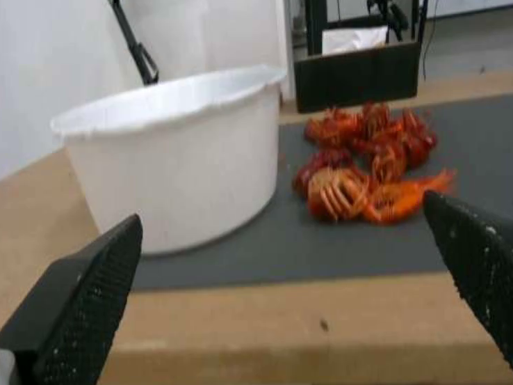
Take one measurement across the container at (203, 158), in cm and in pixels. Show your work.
True size ≈ 17.9 cm
Edges: (82, 188), (277, 141)
Apparent size = √((277 − 82)² + (188 − 141)²) = 201 px
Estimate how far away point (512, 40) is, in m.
2.698
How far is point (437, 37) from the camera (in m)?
2.755
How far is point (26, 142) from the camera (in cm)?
89.2
